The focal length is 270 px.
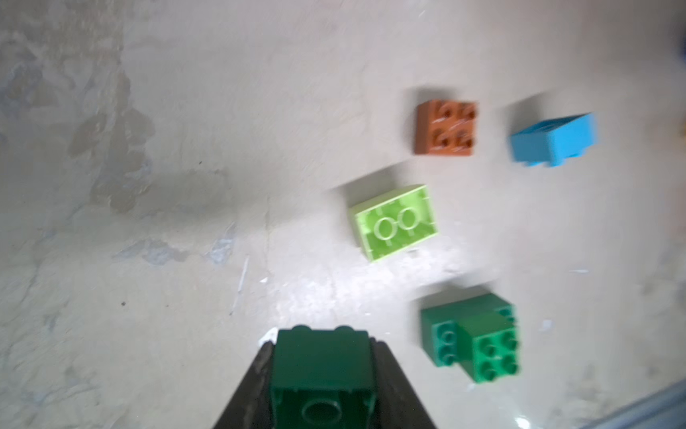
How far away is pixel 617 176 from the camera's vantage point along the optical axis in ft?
0.738

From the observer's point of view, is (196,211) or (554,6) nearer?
(196,211)

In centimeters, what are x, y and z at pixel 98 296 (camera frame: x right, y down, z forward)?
(-14.5, 4.5, 15.1)

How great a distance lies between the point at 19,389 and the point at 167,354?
0.082m

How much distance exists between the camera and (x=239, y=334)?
17.5 centimetres

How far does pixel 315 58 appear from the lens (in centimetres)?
15.7

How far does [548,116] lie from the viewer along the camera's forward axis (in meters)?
0.201

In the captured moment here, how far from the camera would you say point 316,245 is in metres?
0.177

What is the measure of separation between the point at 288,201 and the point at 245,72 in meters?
0.075

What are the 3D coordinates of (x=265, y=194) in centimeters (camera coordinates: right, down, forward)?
(-4.9, -1.2, 16.4)

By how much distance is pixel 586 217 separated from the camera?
8.85 inches

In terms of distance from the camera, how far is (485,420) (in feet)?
0.769

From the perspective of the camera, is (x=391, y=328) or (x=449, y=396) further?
(x=449, y=396)

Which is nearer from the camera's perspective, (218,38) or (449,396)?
(218,38)

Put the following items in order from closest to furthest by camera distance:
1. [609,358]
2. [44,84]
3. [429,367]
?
1. [44,84]
2. [429,367]
3. [609,358]

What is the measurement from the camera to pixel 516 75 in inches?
7.47

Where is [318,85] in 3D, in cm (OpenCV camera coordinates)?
(-1.6, -7.4, 16.0)

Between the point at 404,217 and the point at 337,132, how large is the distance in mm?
65

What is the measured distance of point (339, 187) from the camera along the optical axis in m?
0.174

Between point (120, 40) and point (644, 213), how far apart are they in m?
0.393

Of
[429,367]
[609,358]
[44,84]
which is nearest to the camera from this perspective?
[44,84]

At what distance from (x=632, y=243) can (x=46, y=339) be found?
0.427m

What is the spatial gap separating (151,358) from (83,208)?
9.4 cm
